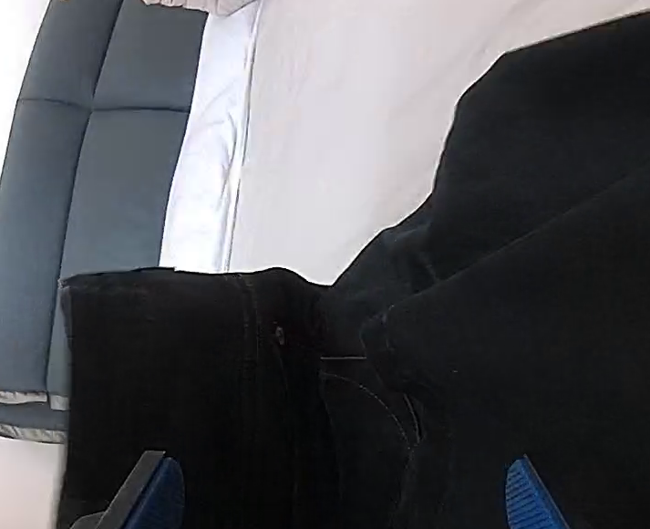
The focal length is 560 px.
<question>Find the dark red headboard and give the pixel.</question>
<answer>I don't see the dark red headboard anywhere in the frame.</answer>
<question>Give the pixel coordinates of a headboard.</question>
<answer>[87, 202]</answer>
